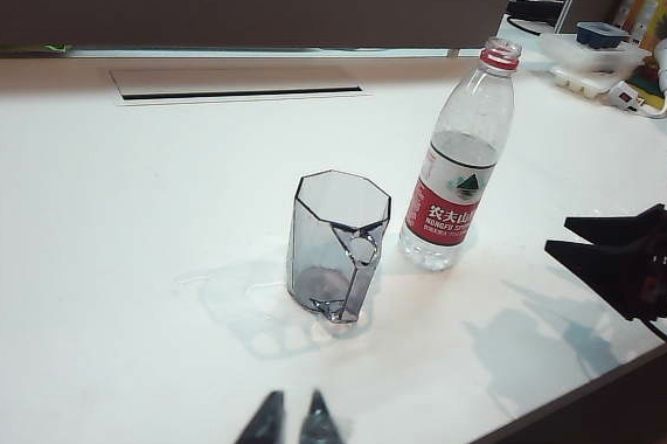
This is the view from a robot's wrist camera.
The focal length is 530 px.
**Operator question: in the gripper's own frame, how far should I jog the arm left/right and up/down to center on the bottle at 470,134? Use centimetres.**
Right: 11.1 centimetres, down: 9.4 centimetres

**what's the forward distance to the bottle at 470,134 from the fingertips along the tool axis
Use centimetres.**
36.7 centimetres

